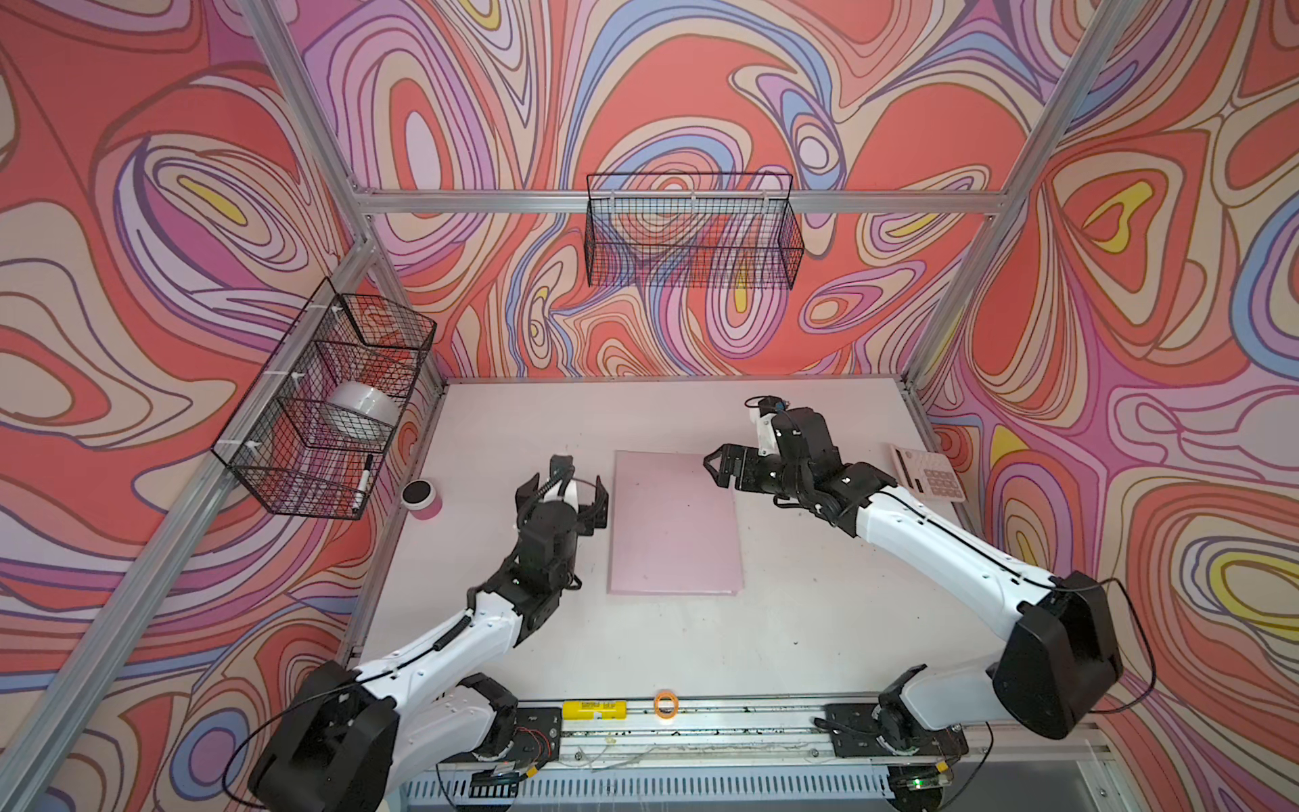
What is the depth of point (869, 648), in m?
0.83
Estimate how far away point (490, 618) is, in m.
0.56
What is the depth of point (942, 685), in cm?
58.0
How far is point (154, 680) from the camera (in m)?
0.55
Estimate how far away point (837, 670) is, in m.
0.83
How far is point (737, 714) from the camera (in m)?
0.78
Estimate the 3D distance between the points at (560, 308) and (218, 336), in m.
0.62
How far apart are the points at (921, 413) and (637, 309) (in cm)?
75.2
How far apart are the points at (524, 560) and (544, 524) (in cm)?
6.0
